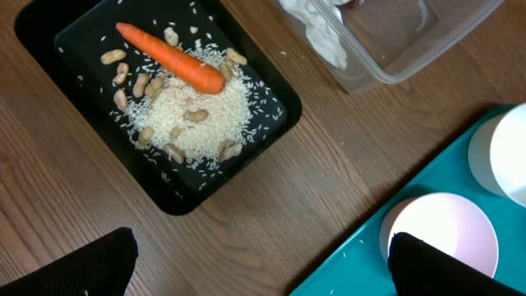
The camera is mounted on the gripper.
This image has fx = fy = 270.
offset to the carrot at (196, 72), gripper frame:
left 72 millimetres, then up 20 millimetres, then forward 219 millimetres
offset to the black tray at (37, 27), gripper frame:
left 248 millimetres, then up 64 millimetres, then forward 248 millimetres
offset to the white napkin at (322, 35), gripper frame:
right 69 millimetres, then up 54 millimetres, then forward 268 millimetres
